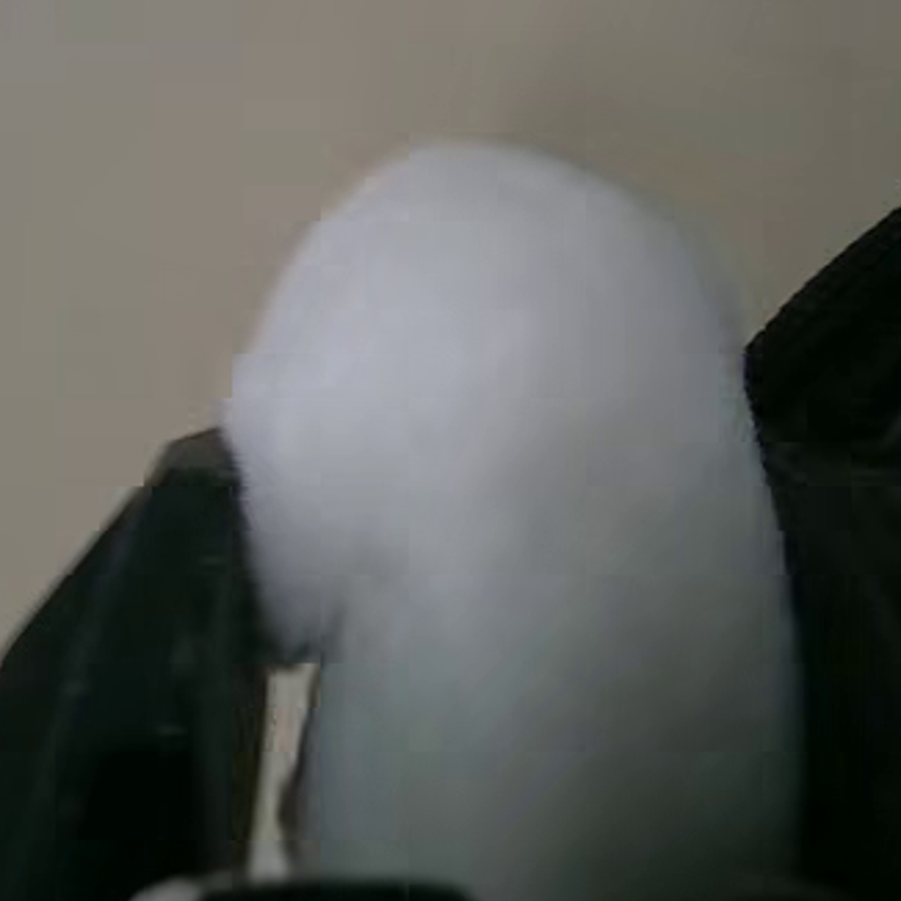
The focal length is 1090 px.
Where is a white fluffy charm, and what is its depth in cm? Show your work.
Location: (509, 520)
Edge pixels: (265, 609), (775, 526)
Size in the image = √((775 − 265)² + (609 − 526)²) = 517 px
Actual size ≈ 3.5 cm
Distance = focal length × actual size / size in the image = 1090 × 3.5 / 517 = 7.4 cm
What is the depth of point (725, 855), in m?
0.064
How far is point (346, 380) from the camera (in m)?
0.075
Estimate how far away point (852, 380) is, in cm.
9.4
